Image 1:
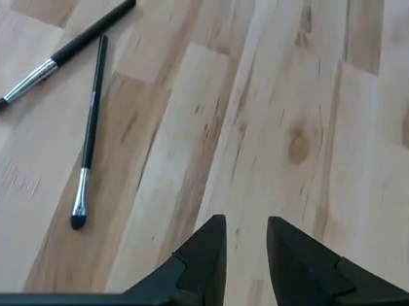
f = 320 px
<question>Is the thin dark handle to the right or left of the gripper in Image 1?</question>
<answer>left</answer>
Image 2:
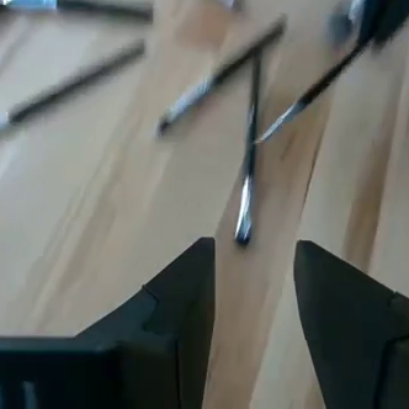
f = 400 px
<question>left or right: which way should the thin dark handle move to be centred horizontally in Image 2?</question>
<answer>right</answer>
